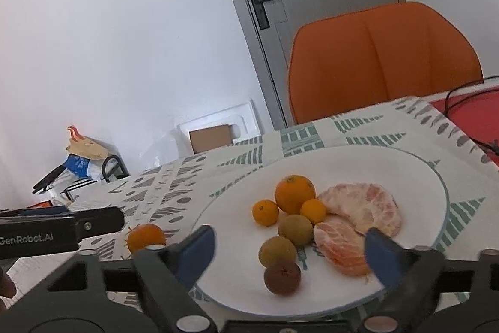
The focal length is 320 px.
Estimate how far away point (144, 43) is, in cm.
158.2
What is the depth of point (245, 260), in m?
0.251
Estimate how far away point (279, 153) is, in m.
0.440
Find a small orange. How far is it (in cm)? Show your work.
Position in the image: (294, 190)
Opposite edges: (279, 207), (308, 179)
Size in the image = √((308 − 279)² + (207 − 179)²) = 40 px
Real size ≈ 3.7 cm
Depth = focal length × real size ÷ size in the image = 320 × 3.7 ÷ 40 = 29.6 cm
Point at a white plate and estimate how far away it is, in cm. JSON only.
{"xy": [232, 281], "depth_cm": 21.9}
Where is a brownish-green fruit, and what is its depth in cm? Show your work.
Position in the image: (277, 248)
Opposite edges: (258, 254), (294, 247)
Size in the image = √((294 − 258)² + (254 − 247)²) = 37 px
Real size ≈ 2.8 cm
Depth = focal length × real size ÷ size in the image = 320 × 2.8 ÷ 37 = 24.2 cm
